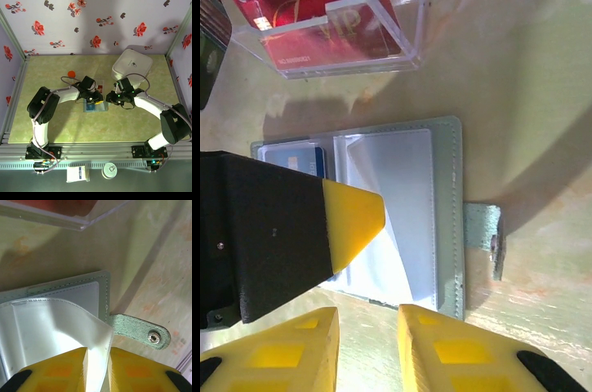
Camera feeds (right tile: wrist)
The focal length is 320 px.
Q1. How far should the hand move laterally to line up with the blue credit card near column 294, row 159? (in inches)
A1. 1.8 left

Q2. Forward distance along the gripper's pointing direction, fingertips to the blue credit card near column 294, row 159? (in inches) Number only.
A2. 5.1

